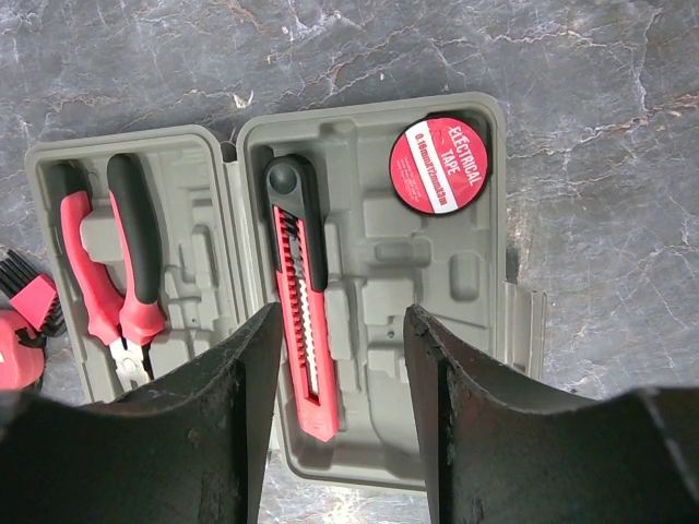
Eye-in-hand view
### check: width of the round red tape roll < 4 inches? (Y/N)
Y

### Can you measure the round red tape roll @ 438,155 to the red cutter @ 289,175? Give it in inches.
2.7

